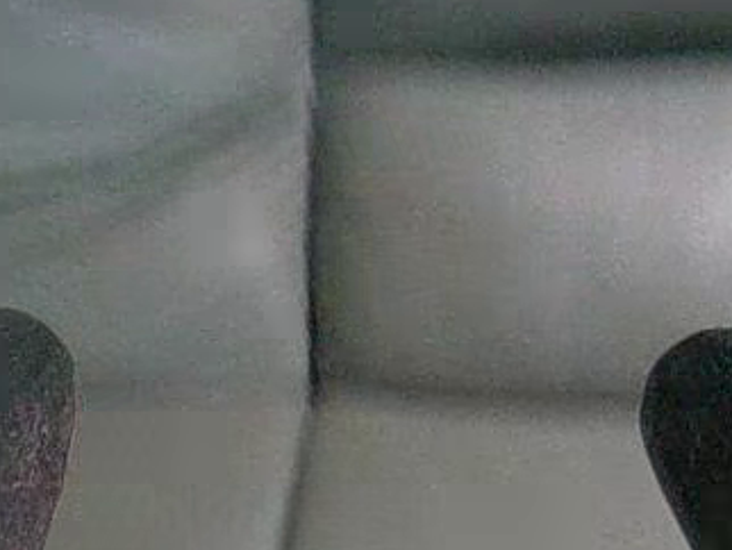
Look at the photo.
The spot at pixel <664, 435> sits 10.0 cm from the camera.
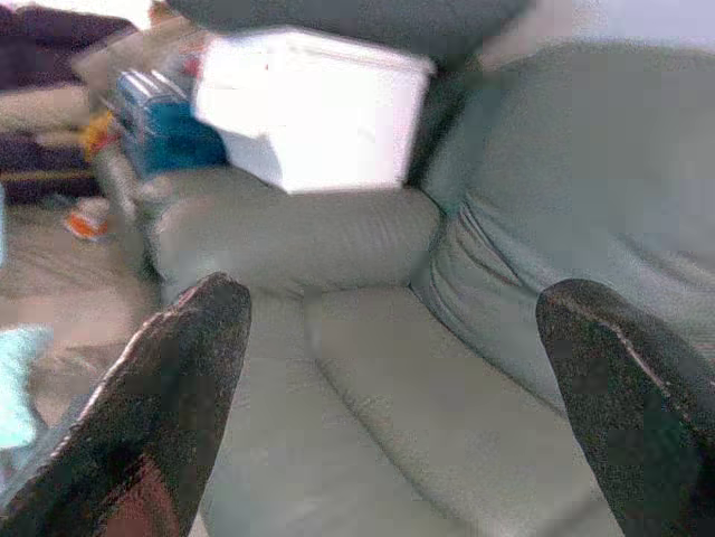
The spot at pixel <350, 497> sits 47.8 cm from the camera.
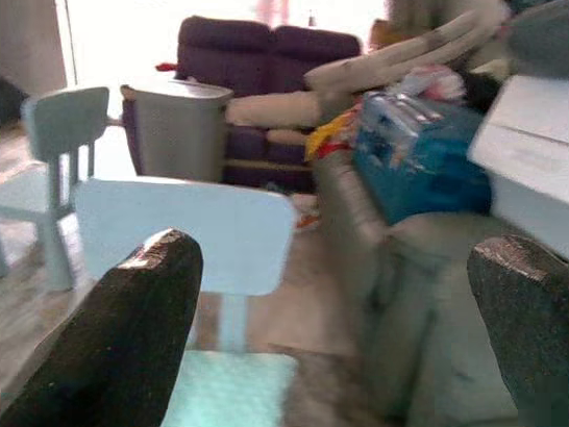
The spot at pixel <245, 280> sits 66.7 cm from the camera.
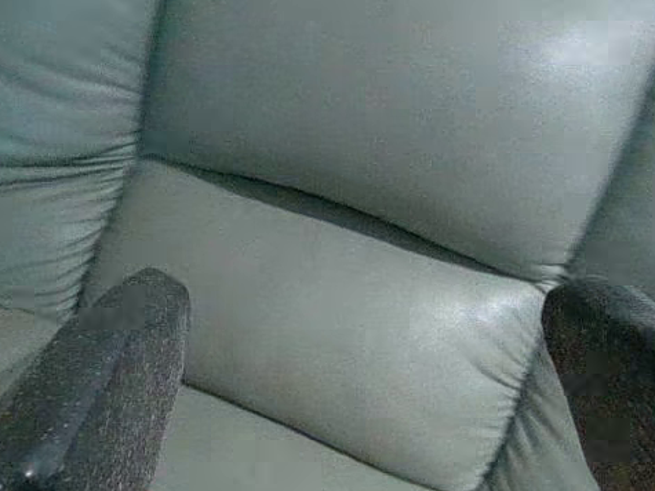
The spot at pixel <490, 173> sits 54.8 cm from the camera.
